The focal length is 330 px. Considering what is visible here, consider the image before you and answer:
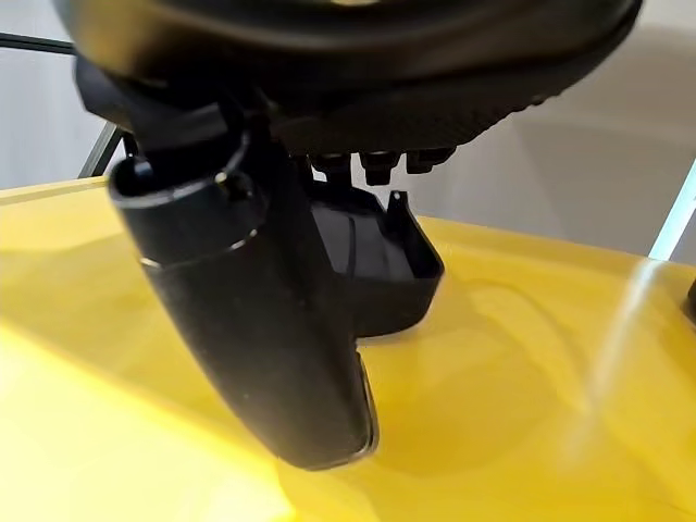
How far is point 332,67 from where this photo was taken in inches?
1.96

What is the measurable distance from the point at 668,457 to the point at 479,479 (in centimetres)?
9.5

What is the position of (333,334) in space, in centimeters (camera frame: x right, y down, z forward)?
(-0.3, 1.4, 7.1)

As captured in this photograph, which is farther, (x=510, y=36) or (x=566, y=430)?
(x=566, y=430)

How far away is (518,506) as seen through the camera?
12.1 cm

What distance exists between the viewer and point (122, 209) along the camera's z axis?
52 mm

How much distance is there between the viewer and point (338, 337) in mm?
73

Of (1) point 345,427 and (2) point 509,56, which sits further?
(1) point 345,427

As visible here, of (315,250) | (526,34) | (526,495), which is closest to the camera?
(526,34)

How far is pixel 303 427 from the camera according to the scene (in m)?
0.081

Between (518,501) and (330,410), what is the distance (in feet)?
0.314

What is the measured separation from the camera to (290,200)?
59 mm

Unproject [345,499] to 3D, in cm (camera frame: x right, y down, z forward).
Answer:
(-0.1, 8.5, 12.2)

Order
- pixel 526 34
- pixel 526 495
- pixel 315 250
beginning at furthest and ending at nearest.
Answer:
1. pixel 526 495
2. pixel 315 250
3. pixel 526 34

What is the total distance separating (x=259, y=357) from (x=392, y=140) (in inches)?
2.09

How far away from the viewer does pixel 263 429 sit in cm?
8.3

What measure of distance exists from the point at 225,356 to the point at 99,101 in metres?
0.049

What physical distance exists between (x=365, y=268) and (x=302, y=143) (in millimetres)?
110

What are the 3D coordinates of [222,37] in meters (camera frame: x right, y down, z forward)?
(-0.017, -0.032, 0.044)

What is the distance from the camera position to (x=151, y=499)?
0.120 meters

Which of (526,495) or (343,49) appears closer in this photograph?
(343,49)

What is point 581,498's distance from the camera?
0.127 meters

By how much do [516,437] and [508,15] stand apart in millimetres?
155
